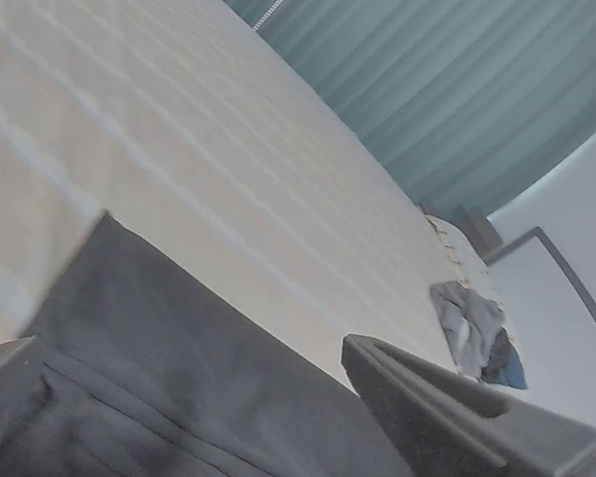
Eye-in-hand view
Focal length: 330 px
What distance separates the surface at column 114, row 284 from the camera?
15.4cm.
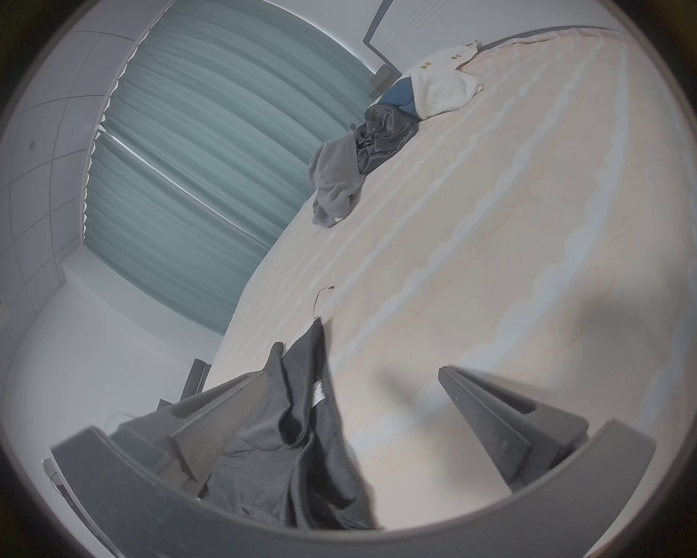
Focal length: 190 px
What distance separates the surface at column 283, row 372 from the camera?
19.2cm.
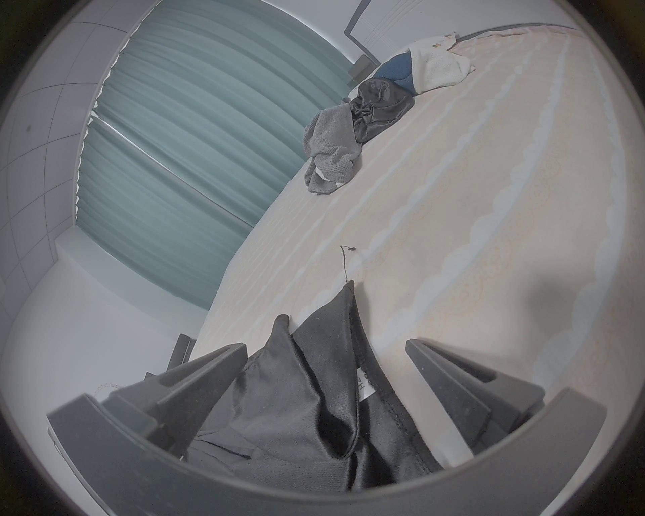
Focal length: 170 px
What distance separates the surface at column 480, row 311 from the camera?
7.0cm.
